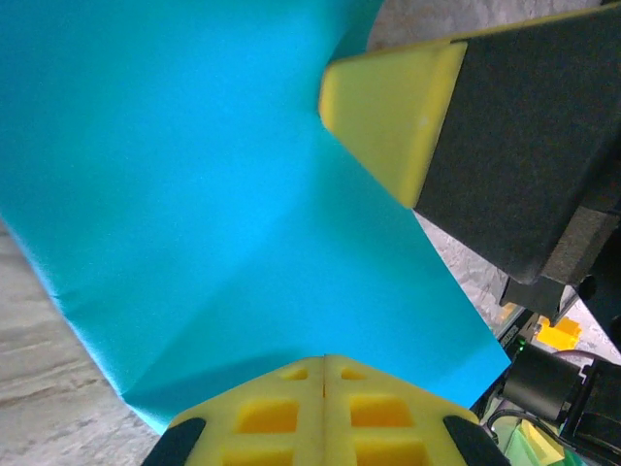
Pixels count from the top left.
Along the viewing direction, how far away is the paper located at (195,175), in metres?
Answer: 0.086 meters
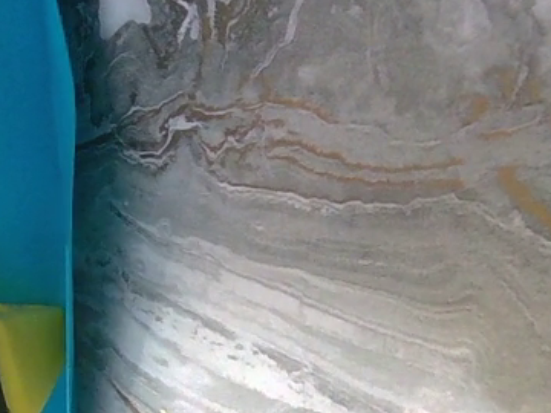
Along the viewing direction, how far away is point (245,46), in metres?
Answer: 0.127 meters
